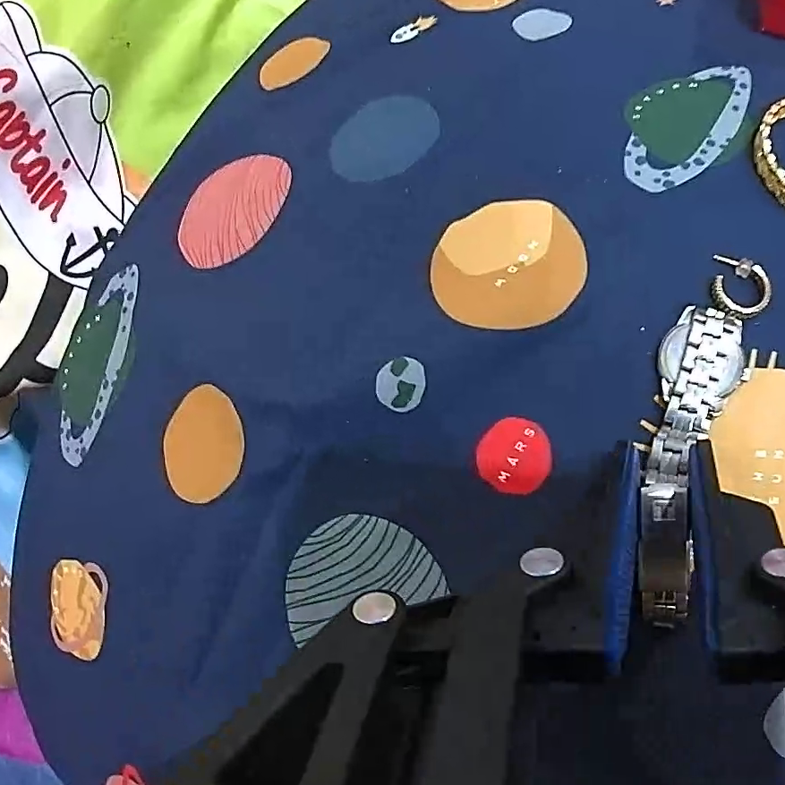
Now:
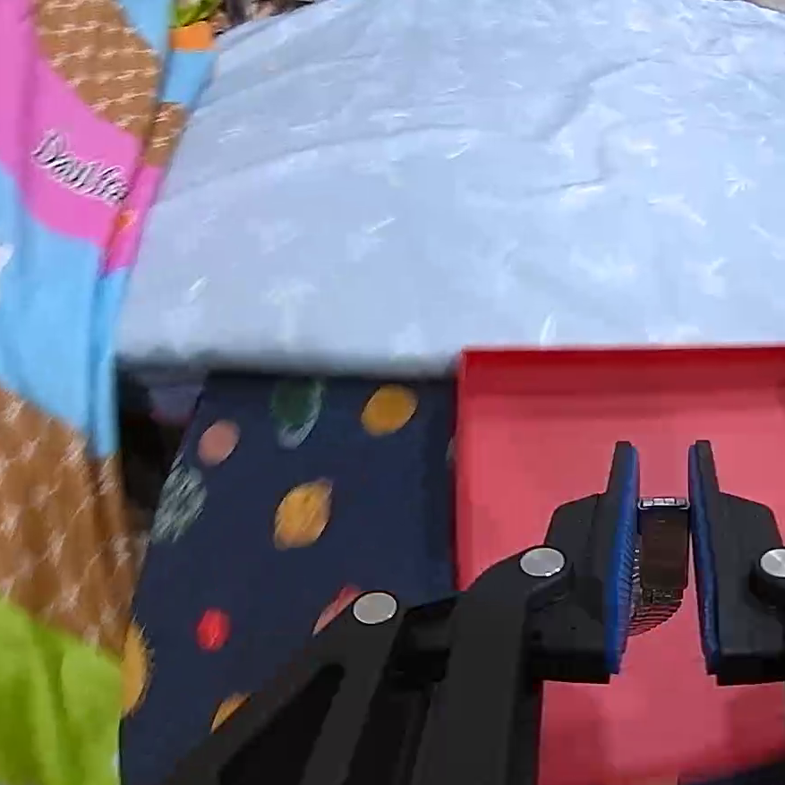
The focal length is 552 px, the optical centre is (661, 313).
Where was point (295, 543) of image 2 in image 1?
out of view
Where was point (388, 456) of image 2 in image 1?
out of view
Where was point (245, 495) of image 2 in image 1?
out of view
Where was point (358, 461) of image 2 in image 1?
out of view
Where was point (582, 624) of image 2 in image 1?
on the gripper
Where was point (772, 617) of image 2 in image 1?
on the gripper
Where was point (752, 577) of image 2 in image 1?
on the gripper
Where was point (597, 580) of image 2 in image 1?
on the gripper
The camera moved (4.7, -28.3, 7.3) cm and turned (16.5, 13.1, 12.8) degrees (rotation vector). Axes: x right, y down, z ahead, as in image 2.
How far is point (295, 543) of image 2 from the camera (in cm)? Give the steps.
Same point in image 1: out of view, so can't triangulate
Depth ~ 24.1 cm
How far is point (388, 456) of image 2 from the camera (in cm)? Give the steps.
Same point in image 1: out of view, so can't triangulate
Depth ~ 29.7 cm
